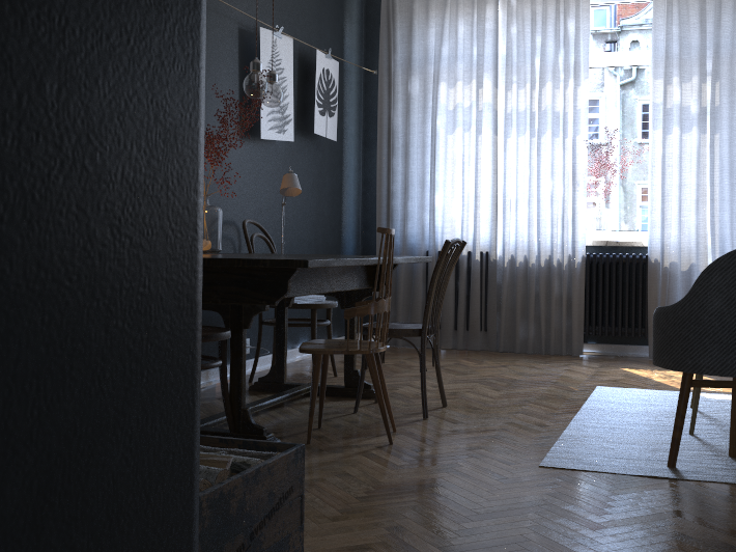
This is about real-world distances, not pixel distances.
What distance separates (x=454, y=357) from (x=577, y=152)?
172cm

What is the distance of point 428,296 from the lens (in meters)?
4.18

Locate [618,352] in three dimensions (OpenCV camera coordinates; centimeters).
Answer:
(183, 56, 667)

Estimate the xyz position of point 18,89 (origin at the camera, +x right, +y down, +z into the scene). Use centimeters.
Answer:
(-41, -22, 109)

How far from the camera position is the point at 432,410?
14.4ft

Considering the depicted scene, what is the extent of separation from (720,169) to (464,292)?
79.3 inches

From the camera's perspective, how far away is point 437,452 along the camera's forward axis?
11.4 ft

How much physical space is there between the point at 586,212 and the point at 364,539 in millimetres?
4566

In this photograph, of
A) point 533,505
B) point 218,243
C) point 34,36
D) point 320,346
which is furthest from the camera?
point 218,243

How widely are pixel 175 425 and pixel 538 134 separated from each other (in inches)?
218

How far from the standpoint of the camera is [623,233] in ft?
22.4

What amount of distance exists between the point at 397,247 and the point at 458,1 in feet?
6.31

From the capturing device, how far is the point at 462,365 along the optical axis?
601cm

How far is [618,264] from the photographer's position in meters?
6.66

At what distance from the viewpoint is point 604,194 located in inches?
262

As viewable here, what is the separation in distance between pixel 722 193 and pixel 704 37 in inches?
42.5

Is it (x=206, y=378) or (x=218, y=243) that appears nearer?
(x=218, y=243)

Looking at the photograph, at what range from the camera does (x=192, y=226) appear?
4.84 ft

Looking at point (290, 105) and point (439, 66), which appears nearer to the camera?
point (290, 105)

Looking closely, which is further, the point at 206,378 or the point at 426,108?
the point at 426,108

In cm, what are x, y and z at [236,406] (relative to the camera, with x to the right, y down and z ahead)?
(-50, 50, 359)

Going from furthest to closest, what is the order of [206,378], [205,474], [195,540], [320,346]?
[206,378], [320,346], [205,474], [195,540]

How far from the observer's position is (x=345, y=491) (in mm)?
2938
